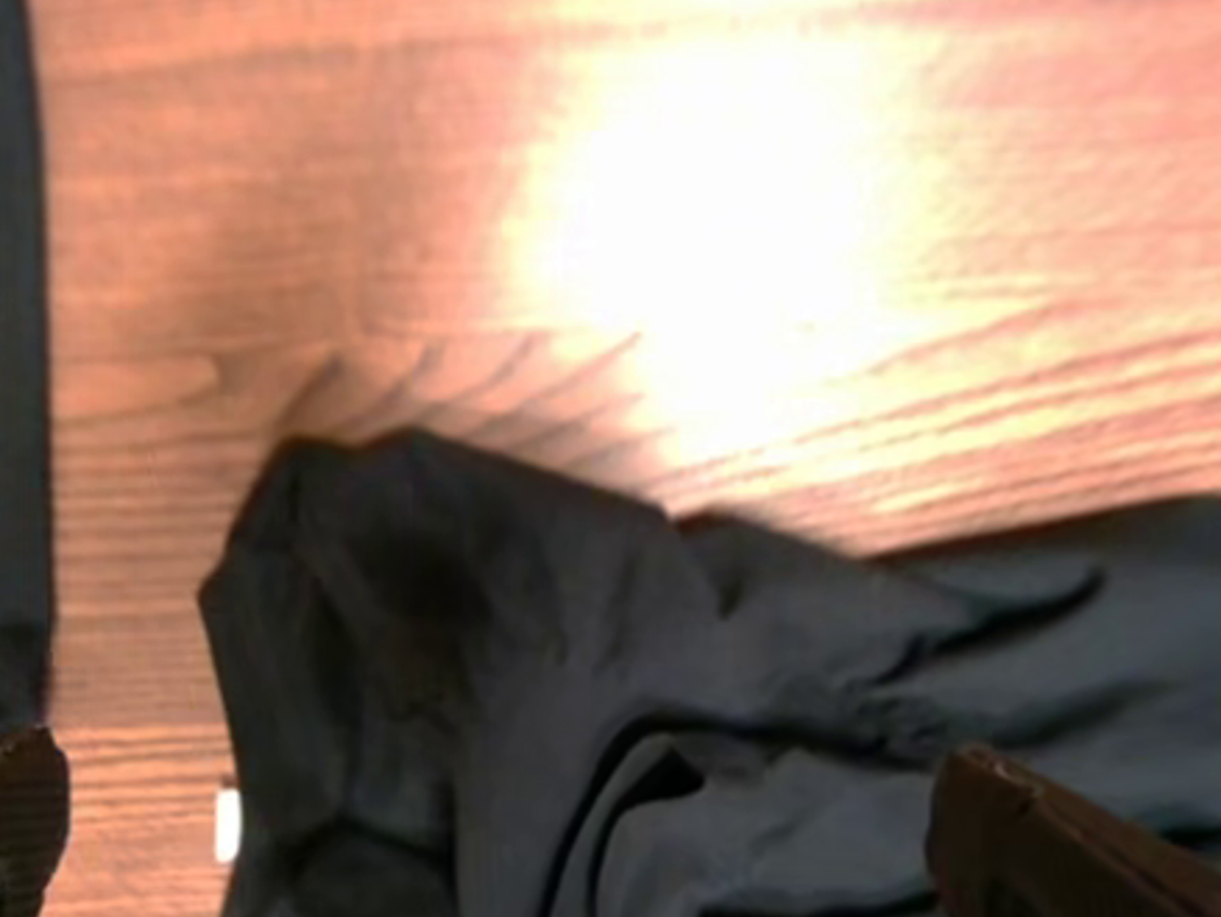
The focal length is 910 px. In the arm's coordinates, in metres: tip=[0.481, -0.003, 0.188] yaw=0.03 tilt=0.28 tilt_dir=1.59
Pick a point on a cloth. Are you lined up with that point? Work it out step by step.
Cloth: at (603, 714)
Going straight down, the gripper lands at: (501, 457)
Error right in the picture ≈ 0.034 m
Error up in the picture ≈ -0.086 m
Picture right, in the arm's axes = (cos(yaw), sin(yaw)) = (cos(0.03), sin(0.03)) = (1.000, 0.030)
Picture up, in the arm's axes = (-sin(yaw), cos(yaw)) = (-0.030, 1.000)
Move = error right · picture right + error up · picture up = 0.034 · (1.000, 0.030) + (-0.086) · (-0.030, 1.000) = (0.037, -0.085) m
Goal = tip + move = (0.481, -0.003) + (0.037, -0.085) = (0.518, -0.088) m
Length of the move = √(0.037² + (-0.085)²) = 0.093 m
Lined up (within 0.02 m)? 0.093 ≥ 0.02, so no
